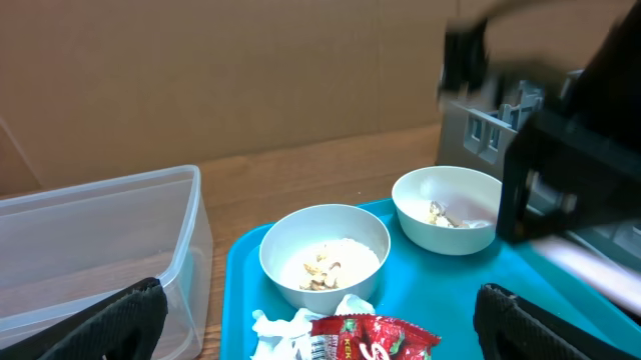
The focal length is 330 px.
Which way to the red wrapper from the tool tip, left or right?
A) right
B) left
A)
Ignoring left-right and up-down, how far ahead of the fingers along the gripper's axis is the red wrapper?
A) 6.3 cm
B) 3.0 cm
A)
From the jaws, how far left or right is the small white bowl at (322, 223)? I need it in centimeters.
Right by 0.1 cm
Would moving the gripper 50 cm in its pointing direction leave it still before the small white bowl at (322, 223)?
A) Yes
B) No
B)
